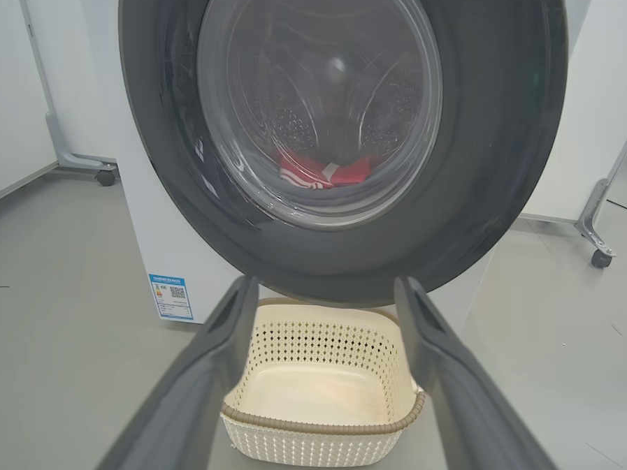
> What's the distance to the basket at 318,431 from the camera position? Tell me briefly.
Approximately 36.8 cm.
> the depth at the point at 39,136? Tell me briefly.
Maybe 112.8 cm.
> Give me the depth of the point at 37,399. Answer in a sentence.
It's roughly 53.6 cm from the lens.
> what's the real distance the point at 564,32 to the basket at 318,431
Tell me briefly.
Best guess: 42.0 cm.
